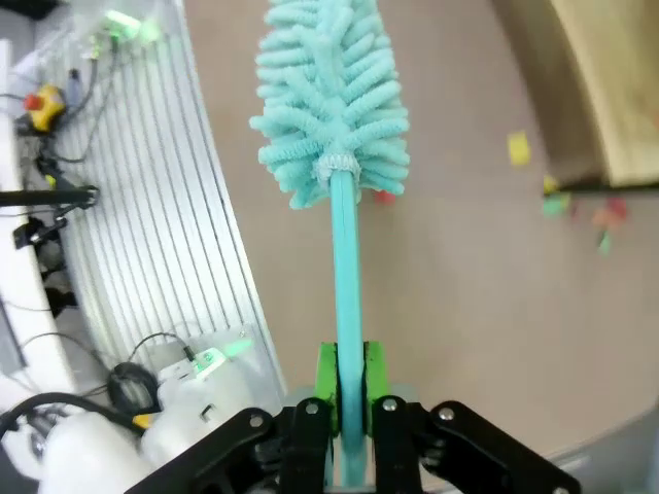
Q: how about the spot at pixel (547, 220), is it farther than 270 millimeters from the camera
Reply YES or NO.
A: YES
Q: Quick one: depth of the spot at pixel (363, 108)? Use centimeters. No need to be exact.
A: I'd estimate 14 centimeters.
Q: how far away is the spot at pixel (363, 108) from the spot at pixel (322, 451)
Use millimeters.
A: The distance is about 120 millimeters.
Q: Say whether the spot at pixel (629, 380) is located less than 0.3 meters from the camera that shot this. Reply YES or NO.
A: NO
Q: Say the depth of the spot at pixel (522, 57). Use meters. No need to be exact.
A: Looks like 0.37 meters.
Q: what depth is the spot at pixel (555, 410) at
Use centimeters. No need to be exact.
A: Roughly 42 centimeters.
